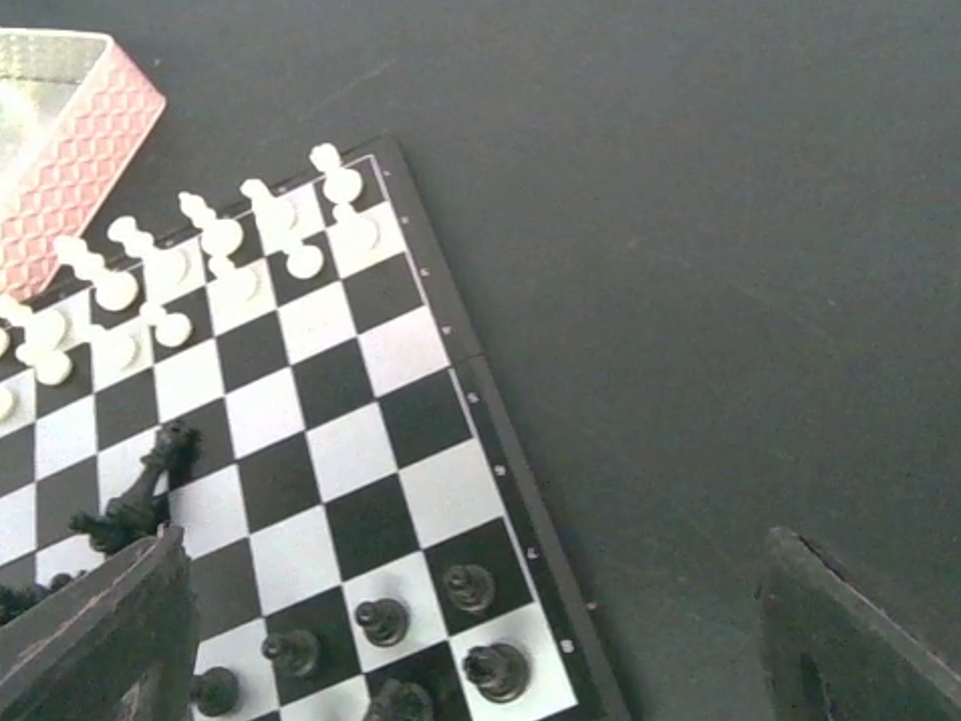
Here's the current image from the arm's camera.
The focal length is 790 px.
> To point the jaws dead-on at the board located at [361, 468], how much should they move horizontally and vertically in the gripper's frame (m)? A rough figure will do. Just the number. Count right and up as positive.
(-0.04, -0.12)
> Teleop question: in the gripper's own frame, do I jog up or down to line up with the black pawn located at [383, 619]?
down
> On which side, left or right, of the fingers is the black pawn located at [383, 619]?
left
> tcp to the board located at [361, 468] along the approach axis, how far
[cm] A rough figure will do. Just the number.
17
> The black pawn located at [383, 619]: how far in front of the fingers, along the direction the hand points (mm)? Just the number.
116
